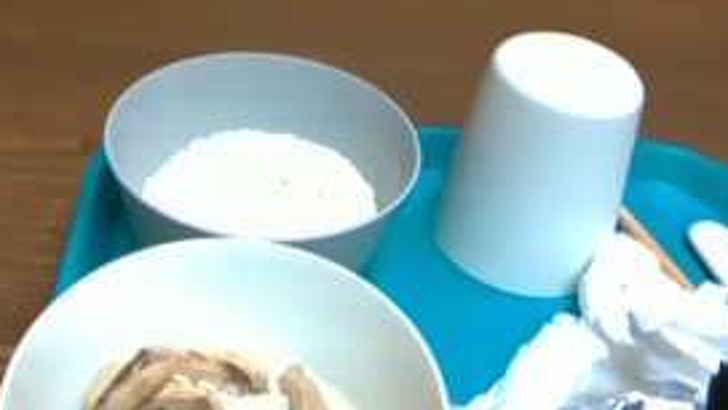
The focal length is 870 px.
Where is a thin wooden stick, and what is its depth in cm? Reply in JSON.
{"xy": [627, 218], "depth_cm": 36.1}
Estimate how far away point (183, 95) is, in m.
0.364
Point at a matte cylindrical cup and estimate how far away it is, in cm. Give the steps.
Position in the image: (533, 199)
Edges: (502, 289), (584, 42)
Apparent size = √((584 - 502)² + (289 - 42)²) = 260 px
Actual size ≈ 10.0 cm
Depth = focal length · actual size / apparent size = 870 · 10.0 / 260 = 33.5 cm
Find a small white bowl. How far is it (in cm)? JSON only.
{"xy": [252, 296], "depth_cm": 28.2}
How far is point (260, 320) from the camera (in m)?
0.283
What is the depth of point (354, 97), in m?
0.365
